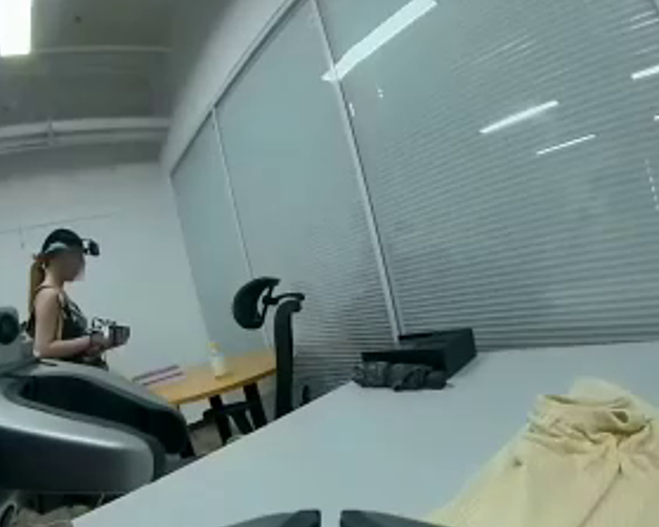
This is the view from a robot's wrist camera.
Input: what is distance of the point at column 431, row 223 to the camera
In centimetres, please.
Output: 119 centimeters
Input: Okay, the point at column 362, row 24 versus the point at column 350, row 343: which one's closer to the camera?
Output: the point at column 362, row 24
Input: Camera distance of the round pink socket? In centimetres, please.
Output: no round pink socket in this image
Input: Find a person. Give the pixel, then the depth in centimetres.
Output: column 62, row 298, 147 centimeters
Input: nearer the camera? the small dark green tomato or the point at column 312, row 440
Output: not in view
